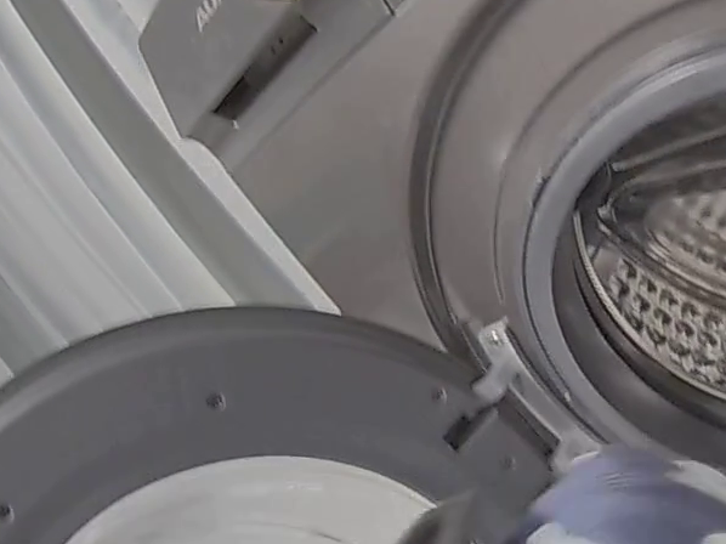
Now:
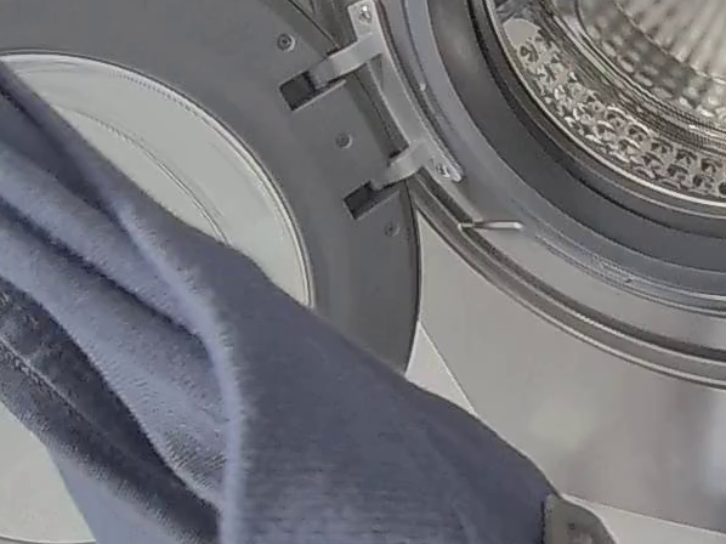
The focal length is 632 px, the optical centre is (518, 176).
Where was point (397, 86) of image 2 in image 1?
[538, 394]
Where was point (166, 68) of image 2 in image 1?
[340, 450]
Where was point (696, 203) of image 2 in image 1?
out of view
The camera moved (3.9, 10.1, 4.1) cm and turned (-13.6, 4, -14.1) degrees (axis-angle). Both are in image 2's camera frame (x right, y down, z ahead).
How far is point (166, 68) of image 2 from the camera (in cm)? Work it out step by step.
In image 1: (340, 450)
Lens distortion: too large to triangulate
Depth by eye ≈ 31.3 cm
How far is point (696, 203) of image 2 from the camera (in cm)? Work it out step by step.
In image 1: out of view, so can't triangulate
Depth by eye ≈ 42.2 cm
